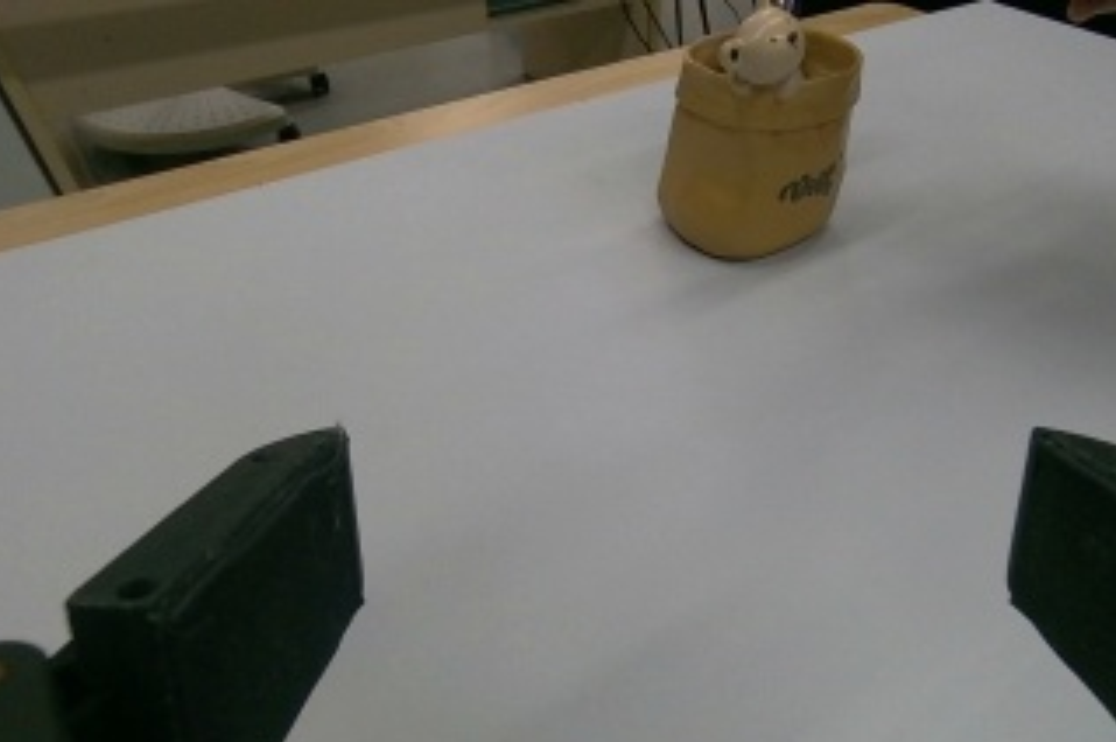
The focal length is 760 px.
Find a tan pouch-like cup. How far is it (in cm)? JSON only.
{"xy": [757, 145], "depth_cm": 30.7}
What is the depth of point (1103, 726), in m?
0.188
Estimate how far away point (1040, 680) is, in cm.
19.8
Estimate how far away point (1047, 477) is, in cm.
8.8
